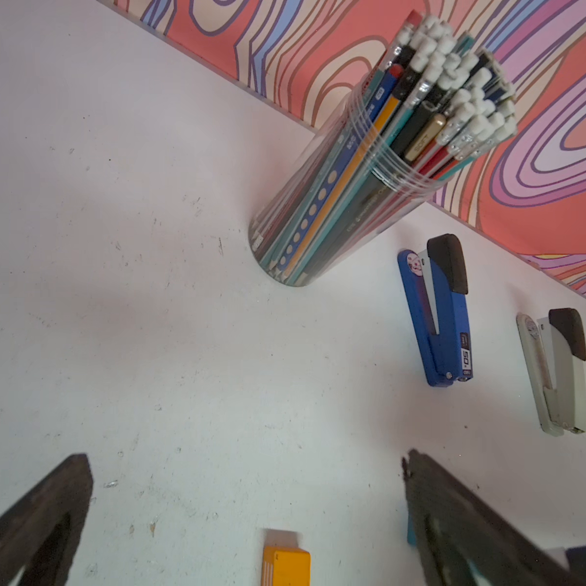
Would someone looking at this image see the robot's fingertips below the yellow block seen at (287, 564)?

nope

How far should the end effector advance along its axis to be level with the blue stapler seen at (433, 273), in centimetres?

~26.2 centimeters

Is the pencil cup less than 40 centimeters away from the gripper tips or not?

yep

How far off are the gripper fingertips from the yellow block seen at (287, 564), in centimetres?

~16.1 centimeters

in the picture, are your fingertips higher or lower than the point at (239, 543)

higher

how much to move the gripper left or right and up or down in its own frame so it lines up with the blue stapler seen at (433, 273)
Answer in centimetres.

right 20.5 centimeters / down 5.9 centimeters

